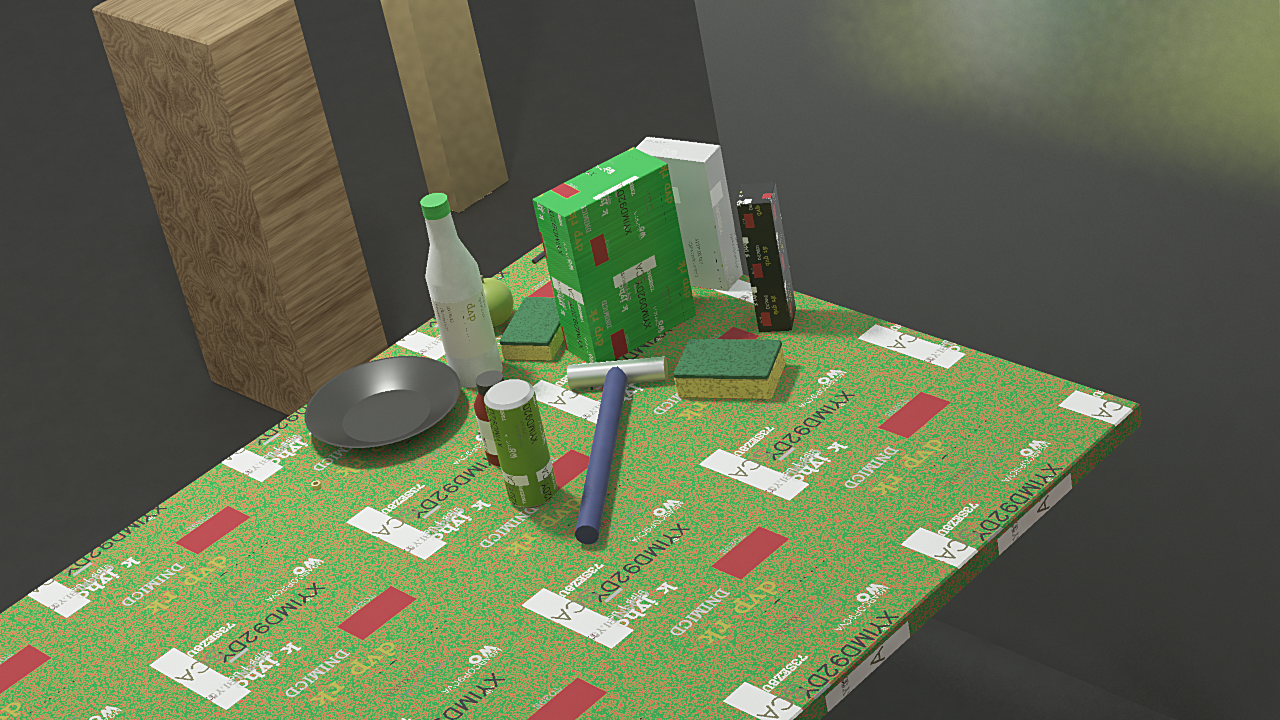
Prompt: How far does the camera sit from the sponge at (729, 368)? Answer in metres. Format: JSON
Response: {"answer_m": 2.73}

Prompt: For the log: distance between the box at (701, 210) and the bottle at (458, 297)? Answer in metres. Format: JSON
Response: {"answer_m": 0.31}

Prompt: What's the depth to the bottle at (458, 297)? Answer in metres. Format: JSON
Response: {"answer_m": 2.78}

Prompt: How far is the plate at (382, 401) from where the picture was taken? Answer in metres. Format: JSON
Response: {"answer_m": 2.85}

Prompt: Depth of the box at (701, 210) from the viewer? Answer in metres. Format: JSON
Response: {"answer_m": 2.87}

